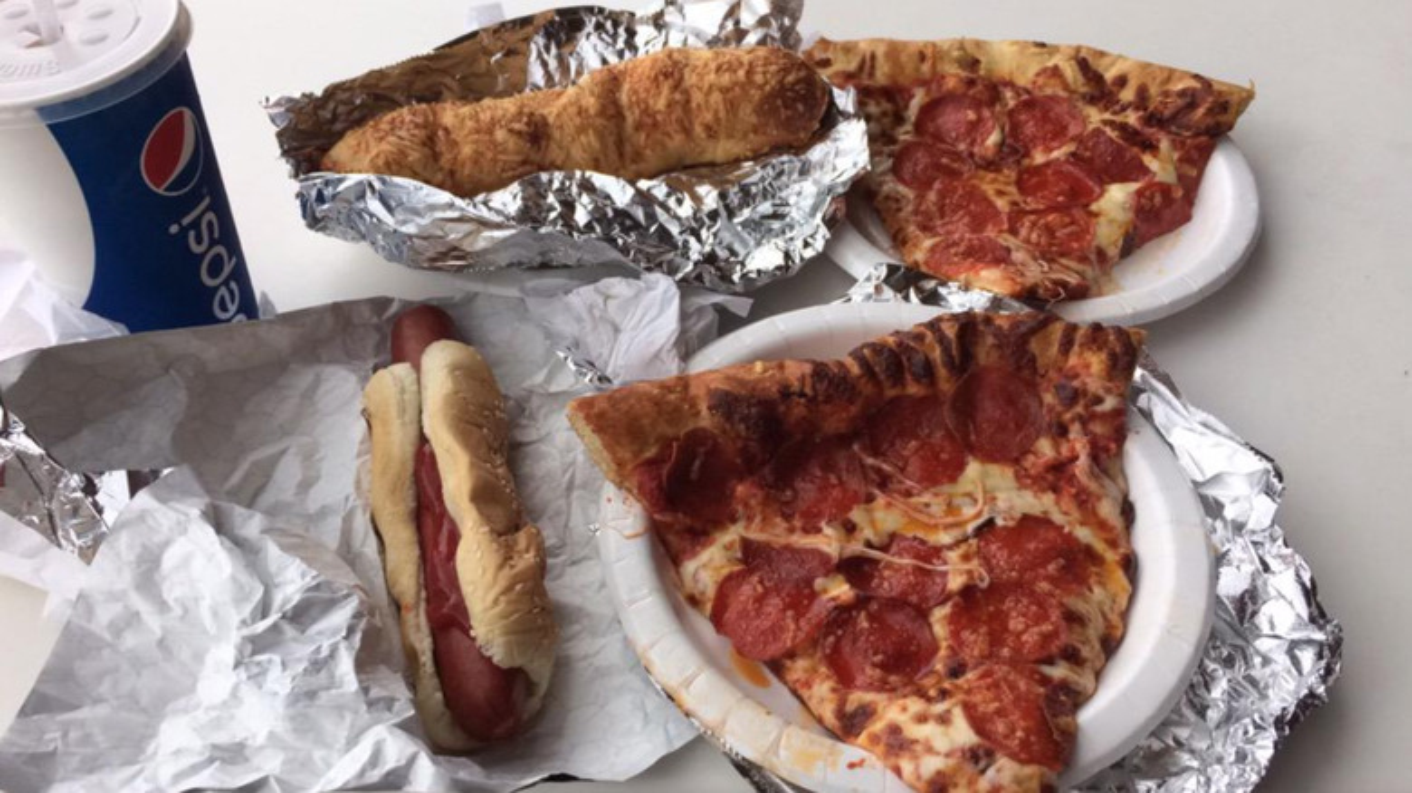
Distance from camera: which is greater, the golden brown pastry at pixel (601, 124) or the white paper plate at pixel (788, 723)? The golden brown pastry.
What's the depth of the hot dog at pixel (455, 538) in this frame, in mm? 759 mm.
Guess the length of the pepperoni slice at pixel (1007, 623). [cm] 4.6 cm.
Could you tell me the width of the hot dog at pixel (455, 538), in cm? 6.1 cm.
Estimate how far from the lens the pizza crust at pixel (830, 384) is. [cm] 79.1 cm.
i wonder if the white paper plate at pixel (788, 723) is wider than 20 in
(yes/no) No.
